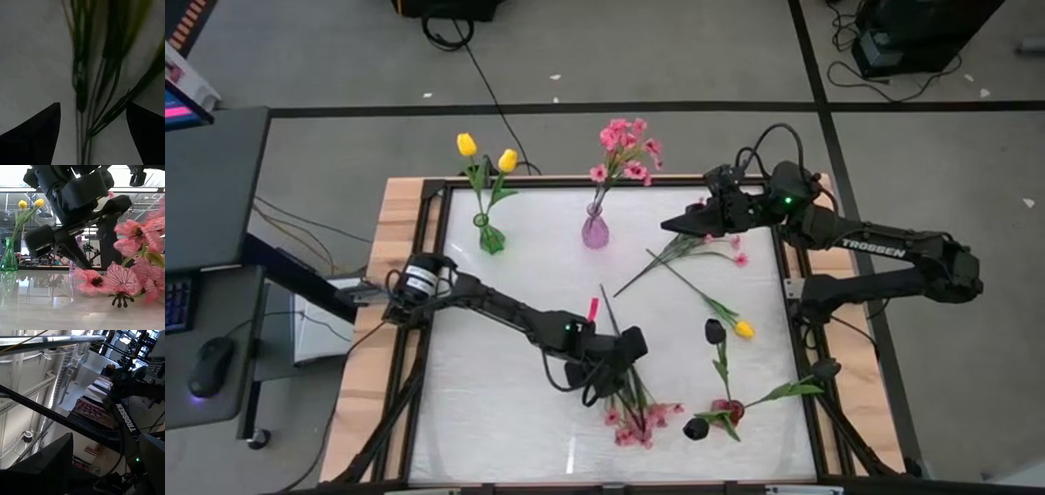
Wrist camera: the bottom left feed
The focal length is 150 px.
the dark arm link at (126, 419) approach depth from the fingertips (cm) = 27
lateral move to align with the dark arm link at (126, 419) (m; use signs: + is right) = 0.07
